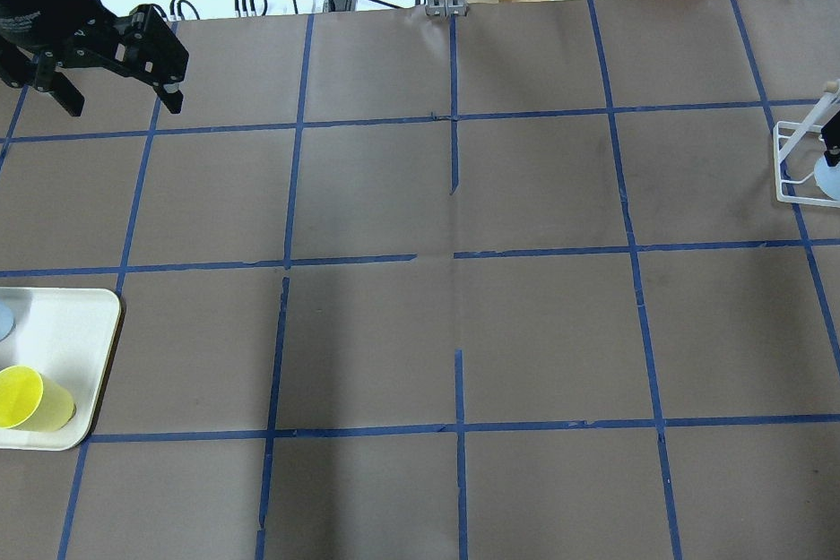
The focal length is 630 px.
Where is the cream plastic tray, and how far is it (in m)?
(65, 334), 0.865 m
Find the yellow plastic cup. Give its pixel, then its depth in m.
(16, 396), 0.789 m
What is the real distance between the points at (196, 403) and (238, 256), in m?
0.21
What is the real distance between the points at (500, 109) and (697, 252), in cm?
36.5
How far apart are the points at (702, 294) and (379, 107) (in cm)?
55.7
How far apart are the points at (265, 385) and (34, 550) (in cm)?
32.3
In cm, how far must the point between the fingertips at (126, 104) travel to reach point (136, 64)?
7.6
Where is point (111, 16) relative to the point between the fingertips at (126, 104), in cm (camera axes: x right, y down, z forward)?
3.5, -4.3, -9.1
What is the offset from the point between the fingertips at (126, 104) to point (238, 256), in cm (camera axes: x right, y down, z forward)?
-1.1, 13.2, 34.2
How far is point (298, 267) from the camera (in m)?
0.90
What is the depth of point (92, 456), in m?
0.80
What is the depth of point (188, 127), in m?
1.00
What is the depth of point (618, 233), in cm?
88.7
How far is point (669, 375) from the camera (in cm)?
79.9
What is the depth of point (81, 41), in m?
0.47
